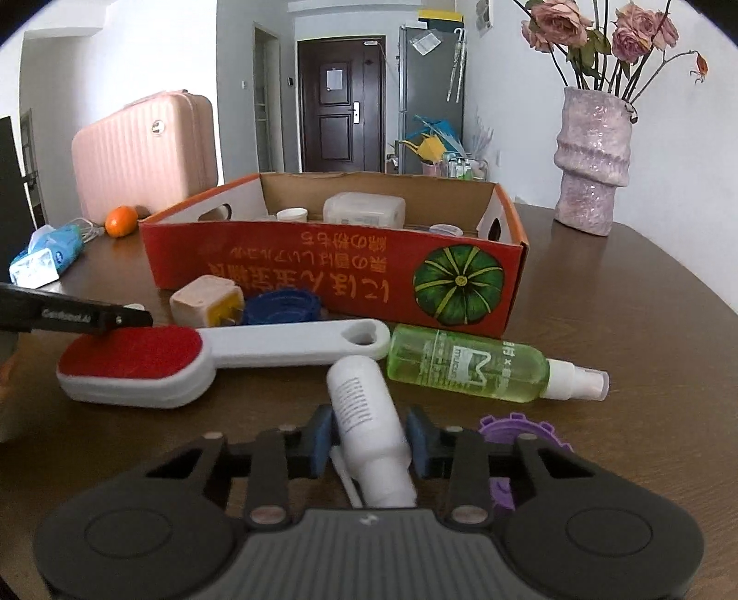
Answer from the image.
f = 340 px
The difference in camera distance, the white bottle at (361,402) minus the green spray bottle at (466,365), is -3.8 cm.
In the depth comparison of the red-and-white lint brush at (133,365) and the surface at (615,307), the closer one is the red-and-white lint brush at (133,365).
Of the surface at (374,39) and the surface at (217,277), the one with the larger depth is the surface at (374,39).
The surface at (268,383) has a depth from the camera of 19.5 cm.
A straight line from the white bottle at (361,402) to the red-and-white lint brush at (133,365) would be 13.8 cm long.
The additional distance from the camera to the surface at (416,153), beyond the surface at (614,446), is 237.3 cm.
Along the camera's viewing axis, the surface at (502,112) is 145.2 cm out.
